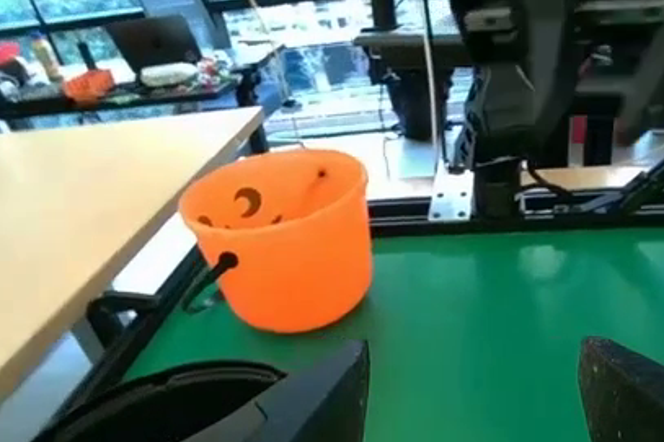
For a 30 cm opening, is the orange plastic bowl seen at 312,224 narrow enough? yes
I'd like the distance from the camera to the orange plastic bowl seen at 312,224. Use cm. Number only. 42.9
